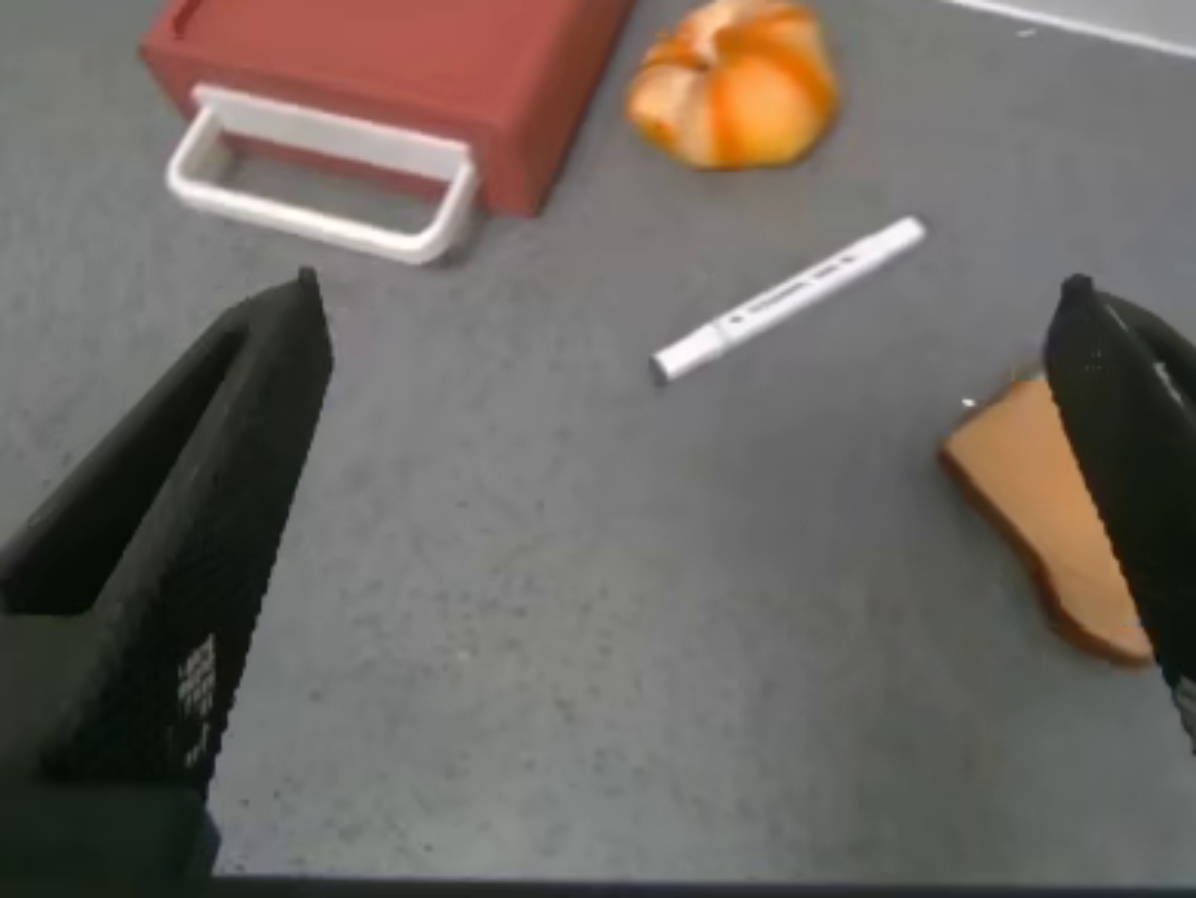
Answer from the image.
- Using pixel coordinates with the origin at the top-left corner, does the marker at [797, 293] have a smaller x value than the handle at [244, 115]?
- No.
- Hit the marker at [797, 293] sideways toward the farthest side edge of the frame. Which way is that, right or left?
- Left.
